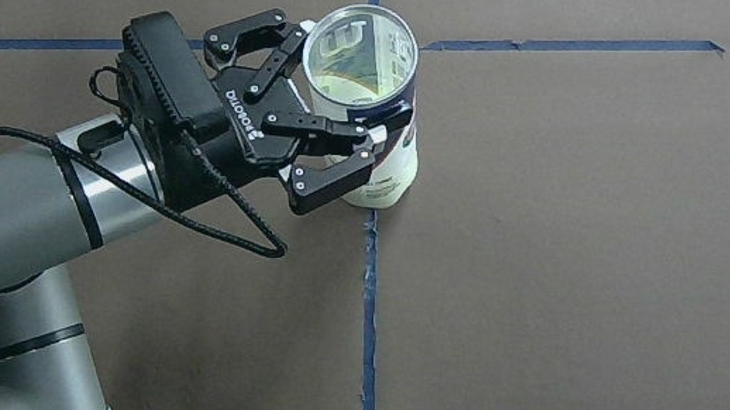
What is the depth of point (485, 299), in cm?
81.7
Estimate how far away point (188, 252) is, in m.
0.82
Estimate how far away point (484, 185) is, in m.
0.85
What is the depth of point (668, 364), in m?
0.80
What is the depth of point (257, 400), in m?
0.79
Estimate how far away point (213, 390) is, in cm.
78.9
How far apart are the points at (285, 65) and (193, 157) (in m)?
0.10
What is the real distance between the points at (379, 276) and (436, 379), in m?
0.10
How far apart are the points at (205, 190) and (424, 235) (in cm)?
26.1
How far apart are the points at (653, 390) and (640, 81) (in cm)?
27.5
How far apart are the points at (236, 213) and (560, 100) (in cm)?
30.3
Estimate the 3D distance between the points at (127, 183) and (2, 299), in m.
0.14
